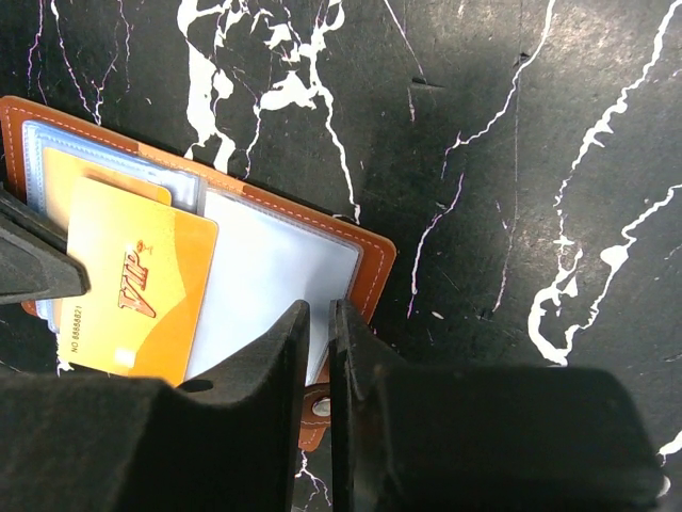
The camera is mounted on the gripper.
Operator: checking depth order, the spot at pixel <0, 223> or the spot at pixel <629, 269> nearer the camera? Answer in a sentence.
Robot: Comparing the spot at pixel <0, 223> with the spot at pixel <629, 269>, the nearer to the camera is the spot at pixel <629, 269>.
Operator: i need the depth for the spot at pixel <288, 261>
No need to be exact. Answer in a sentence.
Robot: The distance between the lens and the spot at pixel <288, 261> is 15 cm.
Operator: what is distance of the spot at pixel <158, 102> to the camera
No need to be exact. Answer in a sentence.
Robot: The spot at pixel <158, 102> appears at a camera distance of 15 cm.
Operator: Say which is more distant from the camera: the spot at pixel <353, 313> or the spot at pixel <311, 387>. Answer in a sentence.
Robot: From the camera's viewpoint, the farther of the spot at pixel <353, 313> and the spot at pixel <311, 387> is the spot at pixel <311, 387>.
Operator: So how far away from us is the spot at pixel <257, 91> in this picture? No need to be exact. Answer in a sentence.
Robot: From the lens, the spot at pixel <257, 91> is about 14 cm away.
